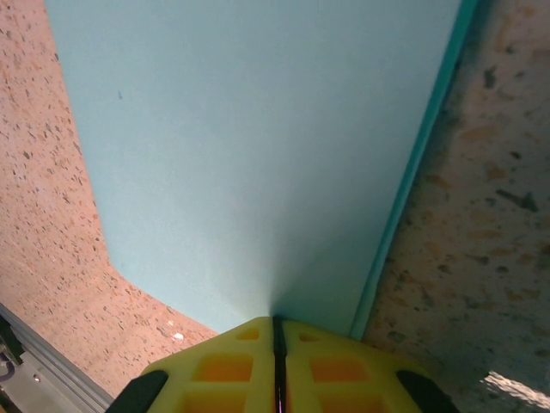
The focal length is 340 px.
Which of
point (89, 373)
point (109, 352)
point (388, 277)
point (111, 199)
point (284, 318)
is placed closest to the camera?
point (388, 277)

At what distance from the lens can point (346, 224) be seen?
0.067 meters

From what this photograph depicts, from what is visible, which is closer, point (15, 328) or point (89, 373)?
point (89, 373)

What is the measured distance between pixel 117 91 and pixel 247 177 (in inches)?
1.66

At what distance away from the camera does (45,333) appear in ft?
0.875

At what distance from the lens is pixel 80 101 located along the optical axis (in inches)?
3.76

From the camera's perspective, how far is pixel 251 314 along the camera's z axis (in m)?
0.098

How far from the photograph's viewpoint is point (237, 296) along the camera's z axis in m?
0.098

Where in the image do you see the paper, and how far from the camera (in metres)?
(259,146), 0.070 metres

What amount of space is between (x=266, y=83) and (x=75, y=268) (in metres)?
0.145

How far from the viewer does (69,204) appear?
131 mm

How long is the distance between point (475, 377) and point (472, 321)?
14 millimetres

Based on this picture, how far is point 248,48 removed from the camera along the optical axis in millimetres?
61

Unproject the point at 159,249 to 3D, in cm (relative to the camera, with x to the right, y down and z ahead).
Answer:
(-3.8, 1.3, 10.9)

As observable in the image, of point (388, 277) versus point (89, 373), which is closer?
point (388, 277)

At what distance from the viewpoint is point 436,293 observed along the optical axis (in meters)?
0.062

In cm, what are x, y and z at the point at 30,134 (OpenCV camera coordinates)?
(-9.0, -2.8, 12.2)

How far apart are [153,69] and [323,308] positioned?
6.8 cm
